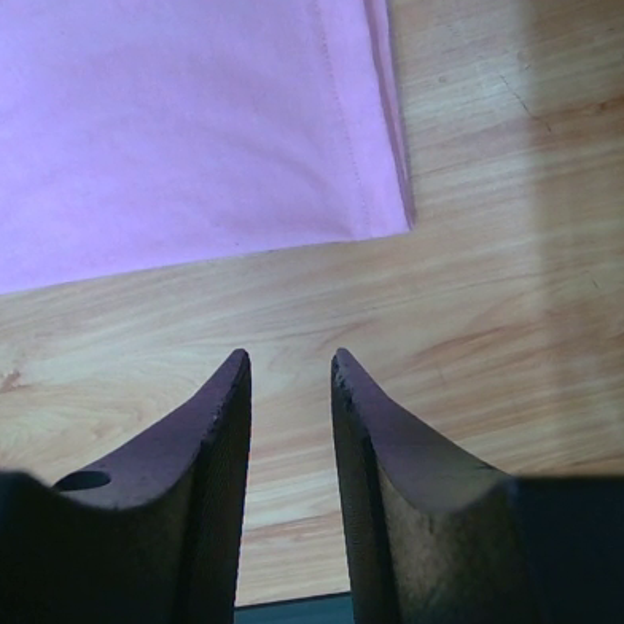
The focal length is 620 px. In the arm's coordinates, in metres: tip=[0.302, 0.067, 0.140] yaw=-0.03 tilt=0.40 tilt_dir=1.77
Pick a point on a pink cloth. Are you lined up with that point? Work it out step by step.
Pink cloth: at (50, 91)
Where the gripper would land: (321, 192)
Error right in the image ≈ -0.108 m
Error up in the image ≈ 0.041 m
Image right, in the arm's axes = (cos(yaw), sin(yaw)) = (cos(-0.03), sin(-0.03)) = (1.000, -0.030)
Image up, in the arm's axes = (-sin(yaw), cos(yaw)) = (0.030, 1.000)
Move = error right * image right + error up * image up = -0.108 * (1.000, -0.030) + 0.041 * (0.030, 1.000) = (-0.107, 0.044) m
Target = tip + move = (0.302, 0.067) + (-0.107, 0.044) = (0.195, 0.111) m
Length of the move = sqrt((-0.107)^2 + 0.044^2) = 0.116 m
Lined up (within 0.02 m)? 0.116 >= 0.02, so no
